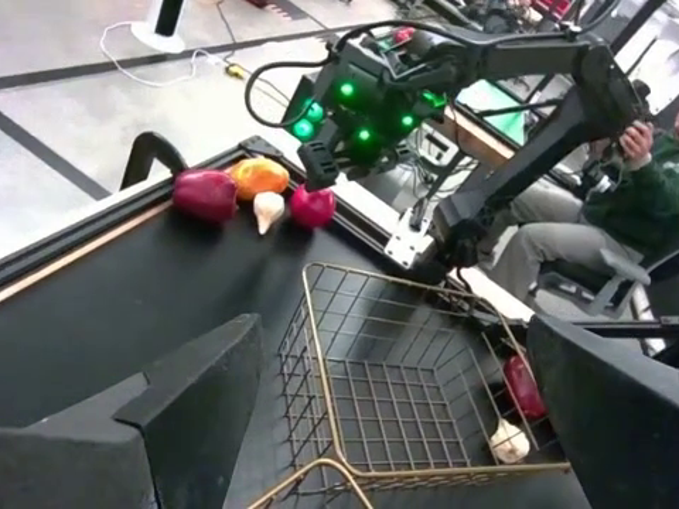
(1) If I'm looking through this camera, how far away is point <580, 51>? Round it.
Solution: about 51 cm
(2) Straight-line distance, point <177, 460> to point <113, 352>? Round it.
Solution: about 43 cm
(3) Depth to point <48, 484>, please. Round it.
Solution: about 4 cm
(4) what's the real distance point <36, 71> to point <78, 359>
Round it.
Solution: about 222 cm
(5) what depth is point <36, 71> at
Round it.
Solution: about 211 cm
